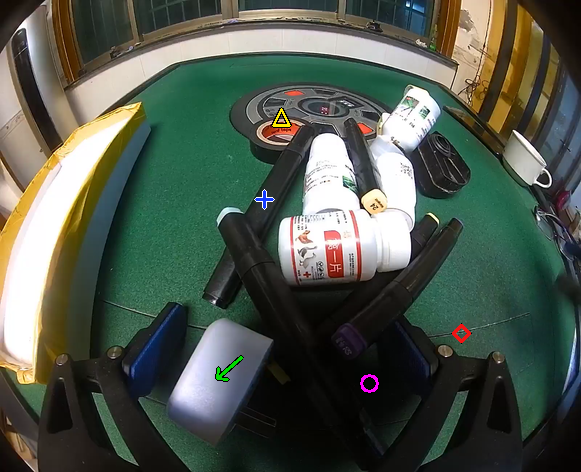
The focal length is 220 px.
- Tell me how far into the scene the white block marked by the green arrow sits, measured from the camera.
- 6.3 cm
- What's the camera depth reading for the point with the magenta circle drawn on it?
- 8.9 cm
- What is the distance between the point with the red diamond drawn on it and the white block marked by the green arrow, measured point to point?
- 14.1 cm
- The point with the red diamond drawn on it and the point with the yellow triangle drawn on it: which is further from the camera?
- the point with the yellow triangle drawn on it
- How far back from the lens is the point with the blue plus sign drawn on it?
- 13.0 cm
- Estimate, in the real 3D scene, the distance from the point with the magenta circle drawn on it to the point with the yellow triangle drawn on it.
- 22.0 cm
